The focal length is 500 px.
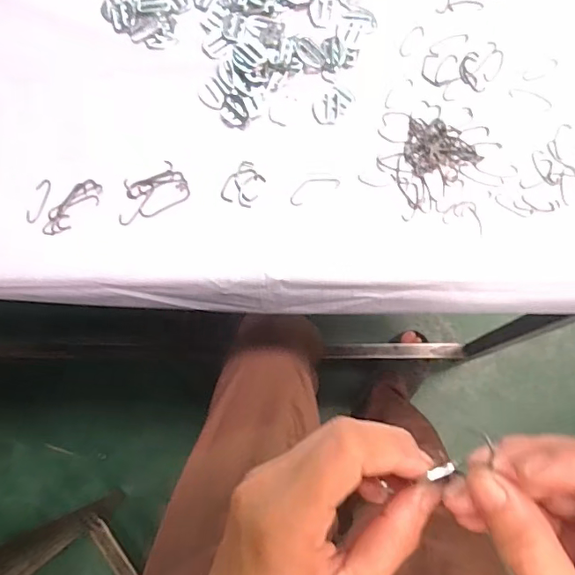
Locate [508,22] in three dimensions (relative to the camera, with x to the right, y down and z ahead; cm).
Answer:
(21.0, -25.2, 45.5)

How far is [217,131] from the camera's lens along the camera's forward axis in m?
0.45

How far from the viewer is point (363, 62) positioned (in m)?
0.46

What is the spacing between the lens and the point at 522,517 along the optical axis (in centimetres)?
17.6

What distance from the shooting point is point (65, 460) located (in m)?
1.23

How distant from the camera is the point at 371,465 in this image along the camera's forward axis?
0.631ft

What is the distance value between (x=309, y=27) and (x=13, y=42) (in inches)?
11.11

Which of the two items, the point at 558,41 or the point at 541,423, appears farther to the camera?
the point at 541,423

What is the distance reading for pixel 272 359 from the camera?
55.6 cm

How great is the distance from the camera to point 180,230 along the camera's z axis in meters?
0.43

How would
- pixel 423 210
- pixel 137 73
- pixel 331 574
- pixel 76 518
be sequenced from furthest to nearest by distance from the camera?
pixel 76 518 → pixel 137 73 → pixel 423 210 → pixel 331 574

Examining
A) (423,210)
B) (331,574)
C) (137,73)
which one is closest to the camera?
(331,574)

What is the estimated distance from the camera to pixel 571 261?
15.69 inches

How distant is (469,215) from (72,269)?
0.34m

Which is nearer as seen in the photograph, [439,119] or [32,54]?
[439,119]

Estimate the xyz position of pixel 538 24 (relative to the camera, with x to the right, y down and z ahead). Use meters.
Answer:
(0.238, -0.250, 0.452)

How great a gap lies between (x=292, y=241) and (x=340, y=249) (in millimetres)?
40

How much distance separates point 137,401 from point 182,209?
1035 mm

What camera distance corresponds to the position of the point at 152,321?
53.56 inches

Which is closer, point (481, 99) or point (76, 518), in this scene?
point (481, 99)

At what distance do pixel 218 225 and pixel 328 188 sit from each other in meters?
0.10

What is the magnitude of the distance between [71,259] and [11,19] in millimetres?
259

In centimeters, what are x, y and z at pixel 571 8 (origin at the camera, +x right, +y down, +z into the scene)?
(27.2, -26.8, 45.5)
